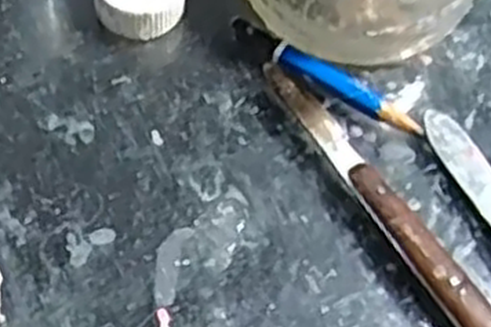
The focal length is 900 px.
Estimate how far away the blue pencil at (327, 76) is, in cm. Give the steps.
Opposite edges: (231, 25), (424, 131)
Actual span across the line of sight ≈ 6.7 cm
Span in the image = √((424 − 231)² + (131 − 25)²) = 220 px
Depth = focal length × actual span / span in the image = 900 × 6.7 / 220 = 27.4 cm
